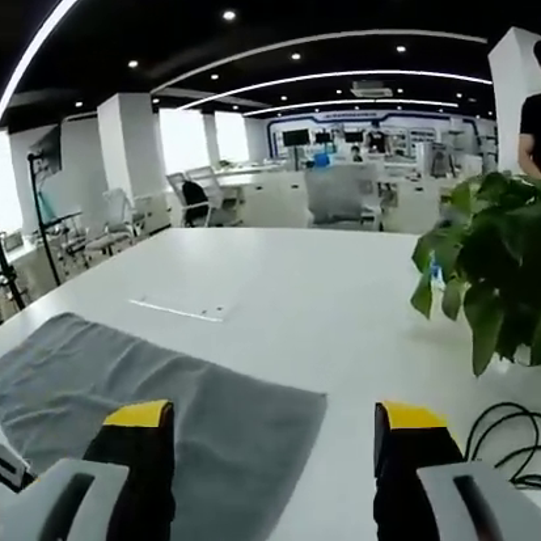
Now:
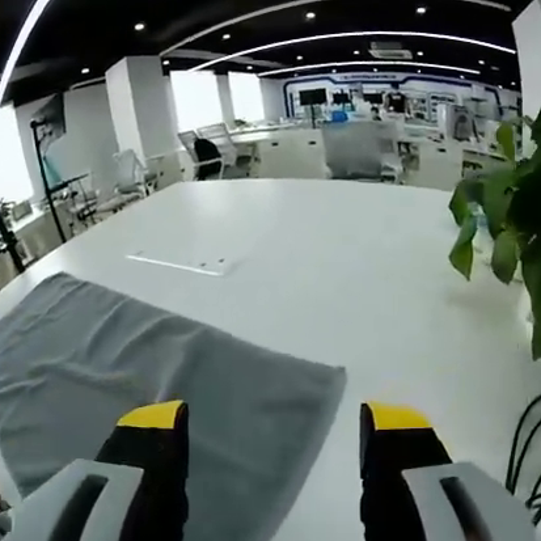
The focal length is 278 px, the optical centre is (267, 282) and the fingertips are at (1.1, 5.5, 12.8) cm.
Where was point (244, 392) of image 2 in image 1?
[247, 415]
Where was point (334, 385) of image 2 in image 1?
[318, 408]
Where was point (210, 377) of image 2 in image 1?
[220, 404]
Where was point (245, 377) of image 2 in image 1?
[247, 404]
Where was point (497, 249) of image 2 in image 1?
[446, 293]
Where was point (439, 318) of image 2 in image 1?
[402, 352]
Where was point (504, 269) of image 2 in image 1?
[451, 309]
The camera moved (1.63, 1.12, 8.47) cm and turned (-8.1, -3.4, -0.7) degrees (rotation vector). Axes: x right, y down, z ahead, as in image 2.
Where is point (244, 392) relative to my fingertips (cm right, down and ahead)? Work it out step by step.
In image 1: (247, 415)
Lens distortion: too large to triangulate
Estimated depth ≈ 26.1 cm
Right of the camera ≈ -2.3 cm
Down from the camera ≈ 11.0 cm
Offset = (right, down, depth) - fingertips = (-2.3, 11.0, 26.1) - (1.1, 5.5, 12.8) = (-3.4, 5.5, 13.3) cm
Between the fingers? no
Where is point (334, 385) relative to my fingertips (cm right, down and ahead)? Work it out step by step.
In image 1: (318, 408)
Lens distortion: too large to triangulate
Estimated depth ≈ 25.3 cm
Right of the camera ≈ 6.6 cm
Down from the camera ≈ 10.1 cm
Offset = (right, down, depth) - fingertips = (6.6, 10.1, 25.3) - (1.1, 5.5, 12.8) = (5.5, 4.6, 12.5) cm
Between the fingers? no
